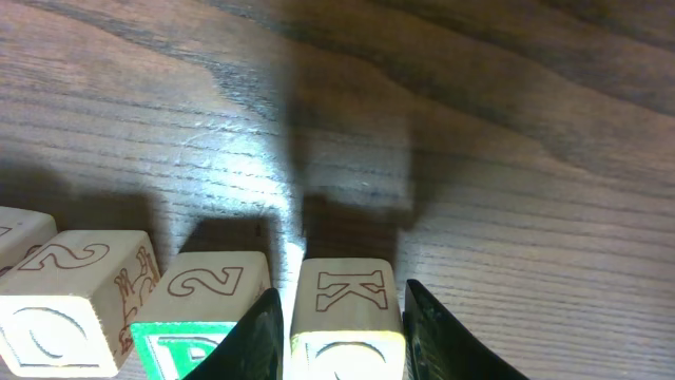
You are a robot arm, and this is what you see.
Q: If you read the image row by row starting at the top edge, which of the block @ (348, 341) or the cube @ (214, 283) comes up first?
1) the cube
2) the block
A: 1
Q: Which of the cube @ (214, 283) or the block @ (348, 341) could be slid left, as the camera sees it, without getting any closer to the other?
1) the cube
2) the block
A: 1
Q: If a cover slid in from the right edge of the image, would the cube @ (214, 283) be hidden before or after the block @ (348, 341)?
1) before
2) after
A: 2
